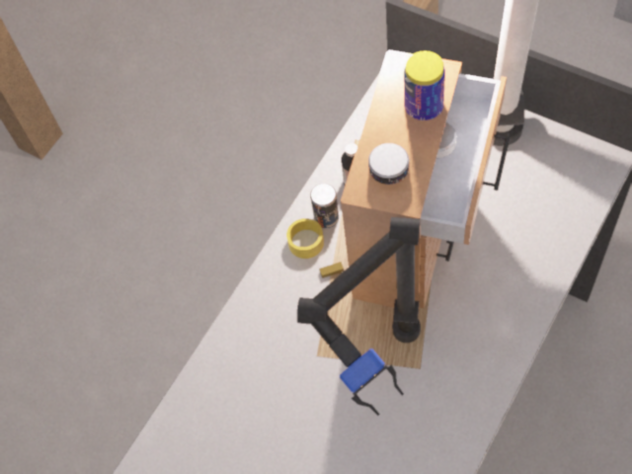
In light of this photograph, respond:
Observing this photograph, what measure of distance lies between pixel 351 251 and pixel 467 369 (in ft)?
1.360

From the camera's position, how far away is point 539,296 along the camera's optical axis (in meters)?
2.433

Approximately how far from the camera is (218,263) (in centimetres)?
359.1

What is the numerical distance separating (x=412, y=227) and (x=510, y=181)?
2.490 feet

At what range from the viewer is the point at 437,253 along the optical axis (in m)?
2.453

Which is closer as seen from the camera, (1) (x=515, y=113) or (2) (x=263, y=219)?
(1) (x=515, y=113)

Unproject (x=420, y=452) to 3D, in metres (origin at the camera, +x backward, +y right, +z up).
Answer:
(-2.272, 0.239, -0.494)

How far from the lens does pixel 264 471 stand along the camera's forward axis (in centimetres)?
228.2

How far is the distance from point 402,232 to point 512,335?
2.000 ft

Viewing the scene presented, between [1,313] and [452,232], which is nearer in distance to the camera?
[452,232]

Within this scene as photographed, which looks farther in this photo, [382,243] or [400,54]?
[400,54]

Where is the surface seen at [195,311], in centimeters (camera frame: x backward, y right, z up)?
(-350.6, -42.7, -26.3)

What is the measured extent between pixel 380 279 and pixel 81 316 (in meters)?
1.565

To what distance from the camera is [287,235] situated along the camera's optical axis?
2520 mm

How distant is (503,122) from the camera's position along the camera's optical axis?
257.6cm

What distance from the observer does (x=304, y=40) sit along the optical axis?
13.295ft

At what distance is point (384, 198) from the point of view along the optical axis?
2057 mm

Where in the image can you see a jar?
(424, 86)
